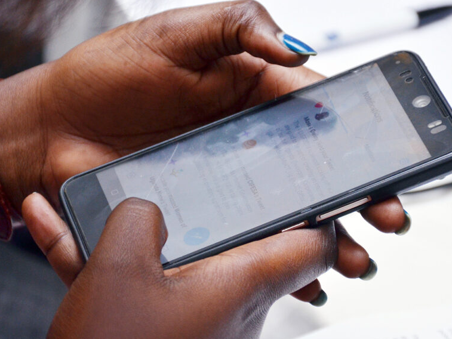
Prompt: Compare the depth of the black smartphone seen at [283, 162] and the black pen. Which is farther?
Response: the black pen

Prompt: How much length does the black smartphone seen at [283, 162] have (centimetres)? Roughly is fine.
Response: 15 cm

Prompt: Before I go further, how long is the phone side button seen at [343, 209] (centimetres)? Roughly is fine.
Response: 2 cm

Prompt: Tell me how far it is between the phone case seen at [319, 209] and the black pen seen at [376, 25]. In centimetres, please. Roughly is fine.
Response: 14 cm

